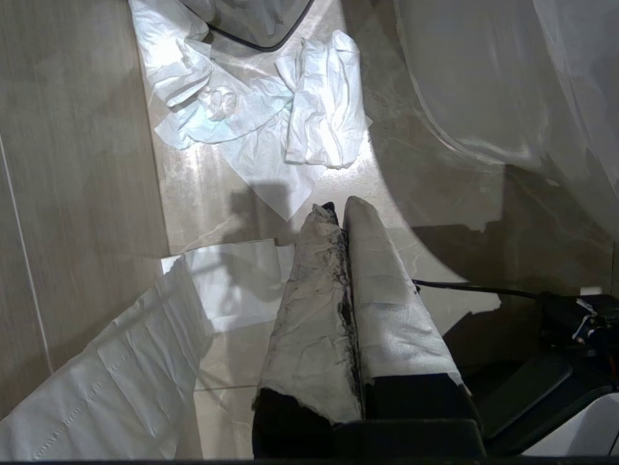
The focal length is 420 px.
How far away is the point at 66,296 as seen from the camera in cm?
33.4

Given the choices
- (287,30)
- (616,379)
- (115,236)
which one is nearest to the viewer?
(616,379)

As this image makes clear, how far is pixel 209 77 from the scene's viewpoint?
0.500 m

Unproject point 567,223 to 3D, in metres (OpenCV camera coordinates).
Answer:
(0.348, -0.012, 0.568)

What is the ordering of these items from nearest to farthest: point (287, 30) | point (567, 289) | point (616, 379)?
1. point (616, 379)
2. point (287, 30)
3. point (567, 289)

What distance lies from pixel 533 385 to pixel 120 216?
1.329 feet

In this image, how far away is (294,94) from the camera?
1.655ft

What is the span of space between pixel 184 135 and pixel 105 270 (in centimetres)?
21.2

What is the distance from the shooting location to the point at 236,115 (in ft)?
1.722

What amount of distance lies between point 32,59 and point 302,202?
329mm

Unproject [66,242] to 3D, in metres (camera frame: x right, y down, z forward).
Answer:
(-0.200, 0.008, 0.340)

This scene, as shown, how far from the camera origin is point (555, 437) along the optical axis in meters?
0.276

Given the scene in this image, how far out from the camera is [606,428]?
0.902ft

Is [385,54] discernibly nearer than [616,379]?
No

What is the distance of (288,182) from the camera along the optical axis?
55.1 cm

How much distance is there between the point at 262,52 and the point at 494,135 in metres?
0.294

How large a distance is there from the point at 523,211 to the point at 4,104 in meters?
0.576

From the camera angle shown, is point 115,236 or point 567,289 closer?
point 115,236

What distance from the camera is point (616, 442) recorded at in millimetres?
277

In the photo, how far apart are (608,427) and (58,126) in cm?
46.4

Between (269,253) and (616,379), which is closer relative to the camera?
(616,379)

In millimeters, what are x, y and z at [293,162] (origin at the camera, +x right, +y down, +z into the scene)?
(-20, -90, 538)

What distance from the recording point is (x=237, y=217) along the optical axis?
55.8 centimetres
